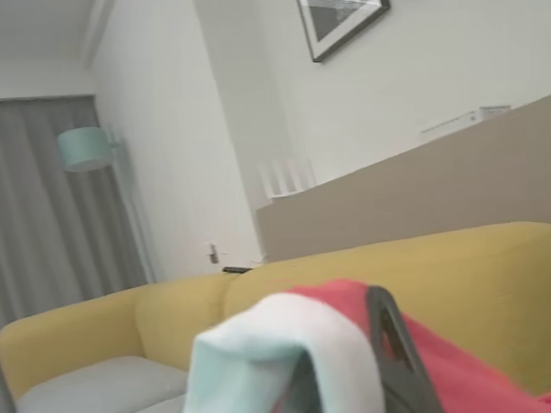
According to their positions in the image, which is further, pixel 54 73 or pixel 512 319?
pixel 54 73

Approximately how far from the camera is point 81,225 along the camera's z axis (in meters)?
3.464

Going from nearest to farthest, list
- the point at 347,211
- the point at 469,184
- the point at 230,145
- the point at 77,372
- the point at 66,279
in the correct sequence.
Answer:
the point at 469,184
the point at 347,211
the point at 230,145
the point at 77,372
the point at 66,279

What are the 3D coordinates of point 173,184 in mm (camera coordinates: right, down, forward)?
(-522, -105, 2628)

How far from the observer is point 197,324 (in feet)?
5.732

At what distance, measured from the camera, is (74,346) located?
2.510 metres

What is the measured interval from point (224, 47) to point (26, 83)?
2023 millimetres

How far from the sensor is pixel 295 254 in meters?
1.730

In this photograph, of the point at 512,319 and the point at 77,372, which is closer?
the point at 512,319

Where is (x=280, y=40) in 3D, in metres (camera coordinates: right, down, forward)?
(0.031, -0.663, 2.011)

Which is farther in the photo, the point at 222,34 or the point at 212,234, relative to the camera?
the point at 212,234

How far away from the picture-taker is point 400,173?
47.07 inches

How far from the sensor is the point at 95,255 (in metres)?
3.459

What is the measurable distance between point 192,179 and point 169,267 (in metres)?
0.844

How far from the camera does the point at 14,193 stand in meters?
3.325

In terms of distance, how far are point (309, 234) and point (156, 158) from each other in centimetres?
140.4

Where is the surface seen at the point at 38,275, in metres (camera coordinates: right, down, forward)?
(-1.510, 0.459, 3.277)

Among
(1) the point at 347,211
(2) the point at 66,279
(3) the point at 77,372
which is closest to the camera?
(1) the point at 347,211

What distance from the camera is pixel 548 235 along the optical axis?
0.757 meters

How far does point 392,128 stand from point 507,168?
65.6 cm

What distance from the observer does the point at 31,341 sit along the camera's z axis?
2.478 m

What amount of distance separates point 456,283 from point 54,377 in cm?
218.2

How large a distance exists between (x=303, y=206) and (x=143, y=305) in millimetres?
1222
